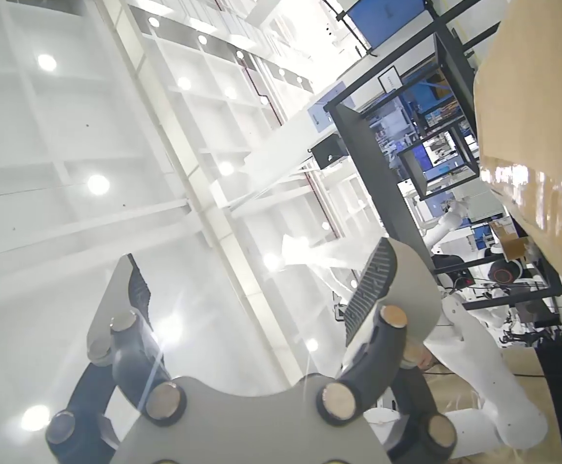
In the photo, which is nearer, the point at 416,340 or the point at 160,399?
the point at 160,399

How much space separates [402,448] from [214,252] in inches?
152.30

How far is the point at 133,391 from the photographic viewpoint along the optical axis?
0.191 feet

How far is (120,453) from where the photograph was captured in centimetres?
4.5

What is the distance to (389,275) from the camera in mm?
90

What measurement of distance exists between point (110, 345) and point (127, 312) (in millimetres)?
11

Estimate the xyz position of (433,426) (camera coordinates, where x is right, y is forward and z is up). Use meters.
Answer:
(0.042, 0.065, -0.054)

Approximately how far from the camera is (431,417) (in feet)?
0.220

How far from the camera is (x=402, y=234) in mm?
823

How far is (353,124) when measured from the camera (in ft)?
2.794

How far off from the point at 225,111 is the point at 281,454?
493.9cm

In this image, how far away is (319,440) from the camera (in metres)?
0.051

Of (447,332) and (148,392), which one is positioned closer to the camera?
(148,392)

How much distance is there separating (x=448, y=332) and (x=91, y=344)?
537 millimetres

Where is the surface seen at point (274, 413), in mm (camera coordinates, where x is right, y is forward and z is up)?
(-2, 55, -43)

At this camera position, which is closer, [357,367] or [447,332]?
[357,367]

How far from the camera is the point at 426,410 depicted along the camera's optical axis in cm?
7.0
